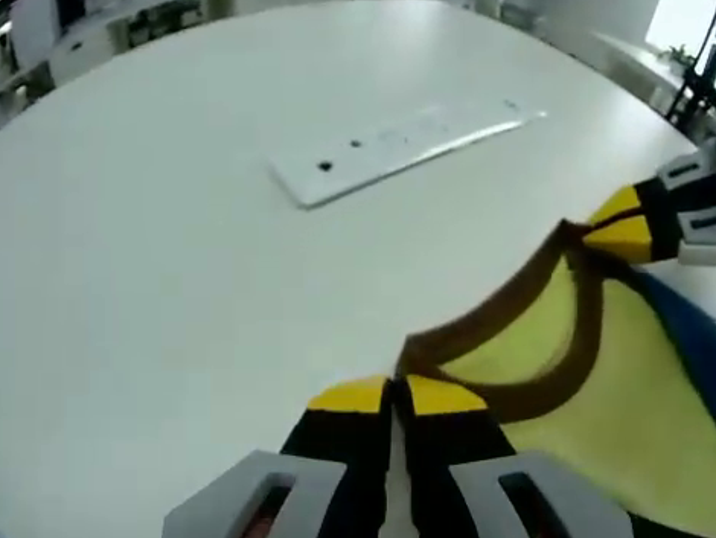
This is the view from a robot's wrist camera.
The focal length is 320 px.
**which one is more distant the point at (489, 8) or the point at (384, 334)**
point at (489, 8)

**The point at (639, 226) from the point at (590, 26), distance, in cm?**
493.5

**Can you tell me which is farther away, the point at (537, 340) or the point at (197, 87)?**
point at (197, 87)

